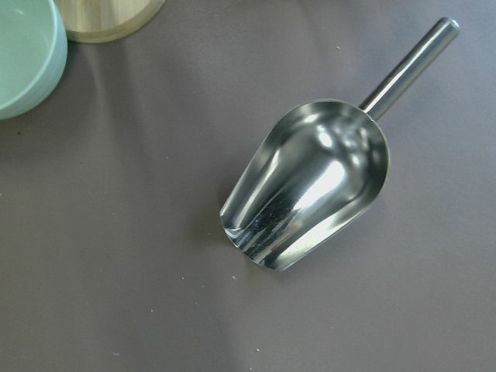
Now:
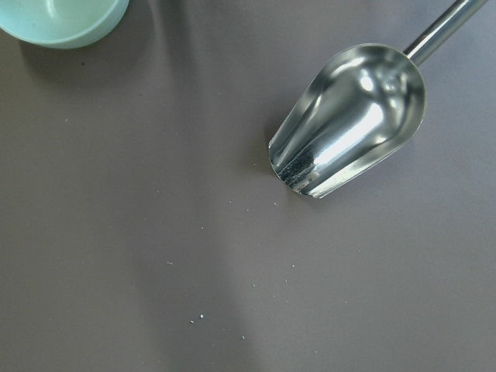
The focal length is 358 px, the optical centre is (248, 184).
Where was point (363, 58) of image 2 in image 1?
[319, 114]
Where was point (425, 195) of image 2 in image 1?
[402, 259]
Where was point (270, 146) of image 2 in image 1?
[223, 213]
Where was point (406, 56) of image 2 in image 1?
[363, 111]
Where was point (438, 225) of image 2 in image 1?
[420, 293]
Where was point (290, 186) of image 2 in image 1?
[249, 256]
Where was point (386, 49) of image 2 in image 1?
[341, 105]
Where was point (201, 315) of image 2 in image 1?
out of view
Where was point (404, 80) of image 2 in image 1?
[364, 136]
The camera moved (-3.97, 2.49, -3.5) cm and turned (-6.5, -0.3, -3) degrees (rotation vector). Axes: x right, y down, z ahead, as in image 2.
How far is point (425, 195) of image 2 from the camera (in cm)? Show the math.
Same point in image 1: (402, 259)
Lens distortion: small
Corrected for the turn = (402, 259) rotated by (6.5, 0.3, 3) degrees = (398, 225)
Shift in y = 225 - 195 = 30 px
Pixels from centre = 225 - 184 = 41 px
Depth = (focal length · move down - pixels from centre · move ahead) / shift = (358 · 2.49 - 41 · (-3.5)) / 30 = (891.42 - (-143.5)) / 30 = 1034.92 / 30 = 34.5 cm
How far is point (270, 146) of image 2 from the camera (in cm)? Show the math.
Same point in image 1: (223, 213)
Lens distortion: small
Corrected for the turn = (223, 213) rotated by (6.5, 0.3, 3) degrees = (225, 171)
Shift in x = 225 - 270 = -45 px
Pixels from centre = 225 - 248 = -23 px
Depth = (focal length · move right - pixels from centre · move ahead) / shift = (358 · (-3.97) - (-23) · (-3.5)) / (-45) = (-1421.26 - 80.5) / (-45) = -1501.76 / (-45) = 33.4 cm
